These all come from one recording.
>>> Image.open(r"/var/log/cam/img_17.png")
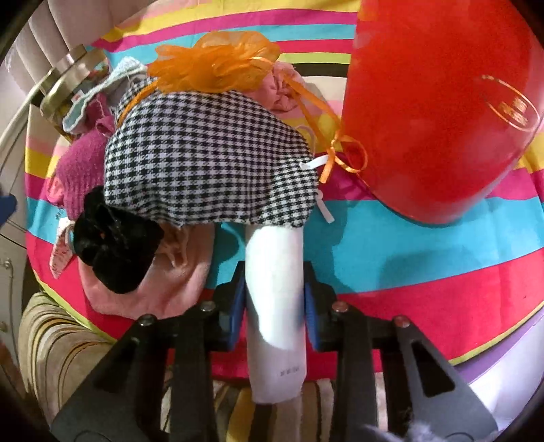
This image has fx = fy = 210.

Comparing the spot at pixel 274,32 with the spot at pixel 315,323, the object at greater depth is the spot at pixel 274,32.
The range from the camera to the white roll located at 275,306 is 9.8 centimetres.
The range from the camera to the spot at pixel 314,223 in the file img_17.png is 15.7 centimetres.
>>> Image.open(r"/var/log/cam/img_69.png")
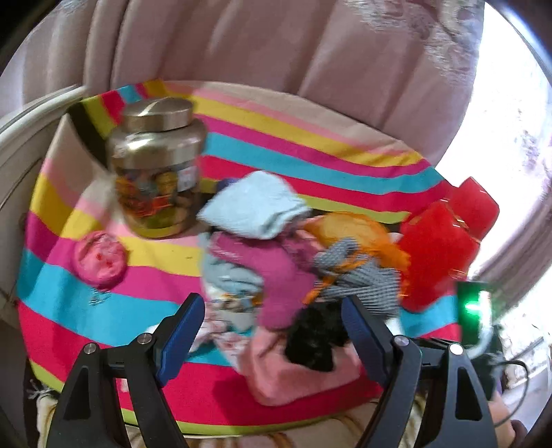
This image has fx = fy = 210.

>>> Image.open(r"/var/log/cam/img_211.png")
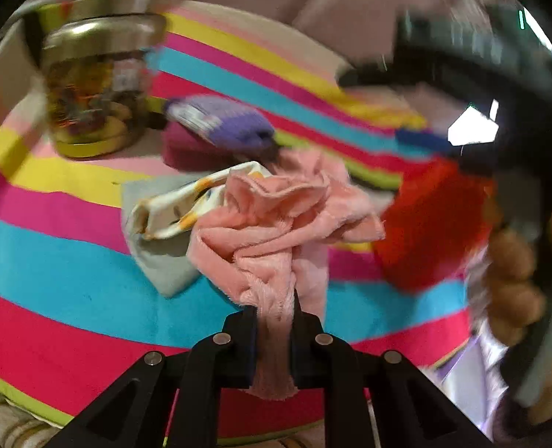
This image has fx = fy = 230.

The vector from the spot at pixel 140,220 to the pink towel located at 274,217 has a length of 8.5 centimetres.
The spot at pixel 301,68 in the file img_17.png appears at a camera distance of 24.7 centimetres.
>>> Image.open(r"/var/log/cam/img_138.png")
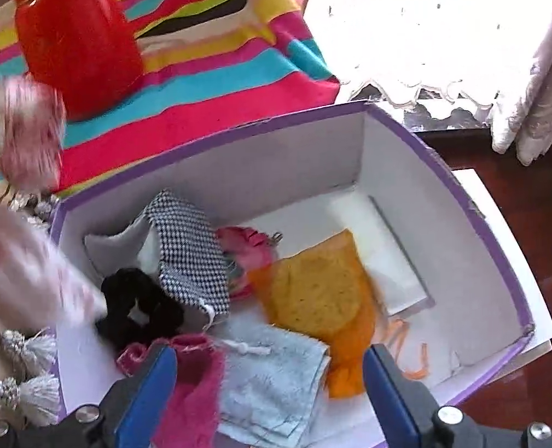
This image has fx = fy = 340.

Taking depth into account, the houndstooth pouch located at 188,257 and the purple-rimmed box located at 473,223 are 21.8 centimetres apart.
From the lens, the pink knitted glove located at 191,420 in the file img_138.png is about 21.1 centimetres away.
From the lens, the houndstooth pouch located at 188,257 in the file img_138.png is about 25.7 centimetres away.
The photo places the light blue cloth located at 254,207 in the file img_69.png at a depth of 20.2 centimetres.
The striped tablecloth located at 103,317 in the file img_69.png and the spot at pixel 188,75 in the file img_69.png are 50.9 centimetres apart.
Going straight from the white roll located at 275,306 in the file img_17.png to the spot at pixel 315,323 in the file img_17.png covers 2.7 centimetres.
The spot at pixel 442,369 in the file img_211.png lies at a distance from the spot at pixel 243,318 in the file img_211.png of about 34.0 centimetres.
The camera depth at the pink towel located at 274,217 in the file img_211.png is 11.8 centimetres.
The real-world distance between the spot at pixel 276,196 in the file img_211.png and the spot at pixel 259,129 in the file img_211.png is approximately 10.9 centimetres.
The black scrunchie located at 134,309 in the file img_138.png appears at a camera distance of 26.4 centimetres.
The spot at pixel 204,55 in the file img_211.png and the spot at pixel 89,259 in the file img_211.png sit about 41.2 centimetres from each other.
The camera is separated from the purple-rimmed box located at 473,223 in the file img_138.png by 21.6 centimetres.
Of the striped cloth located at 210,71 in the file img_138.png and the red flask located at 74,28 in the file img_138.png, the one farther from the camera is the striped cloth.
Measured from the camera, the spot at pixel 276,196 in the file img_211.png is 11.2 centimetres away.
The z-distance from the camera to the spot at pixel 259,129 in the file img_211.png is 19.3 centimetres.
